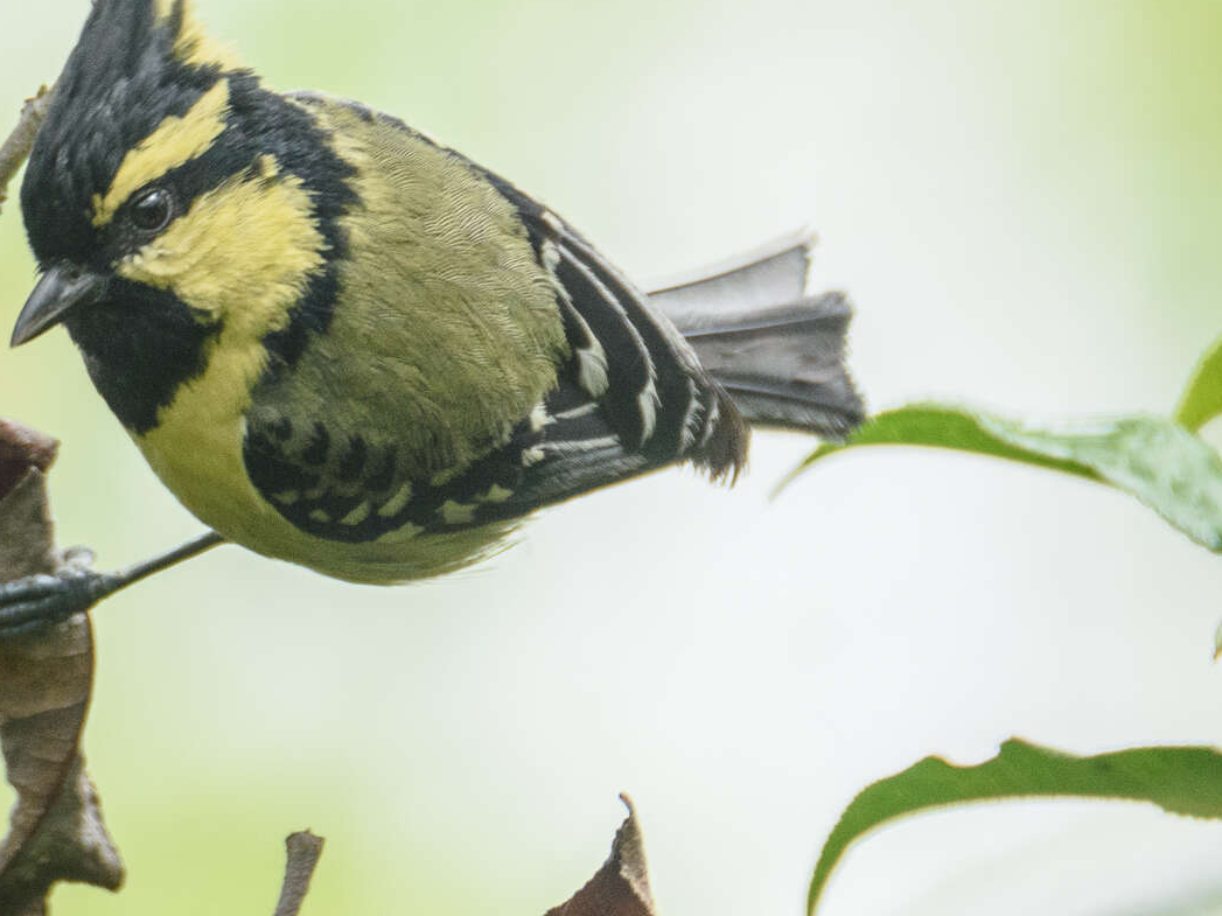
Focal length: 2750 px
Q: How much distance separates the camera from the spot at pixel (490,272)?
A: 34.2 cm.
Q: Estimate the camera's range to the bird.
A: 32.4 cm.
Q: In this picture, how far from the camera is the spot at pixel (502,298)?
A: 34.0 cm.
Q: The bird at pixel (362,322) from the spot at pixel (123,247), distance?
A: 3.4 cm.
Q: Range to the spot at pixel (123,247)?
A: 30.5 cm.
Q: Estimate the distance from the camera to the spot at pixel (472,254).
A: 34.0 cm.
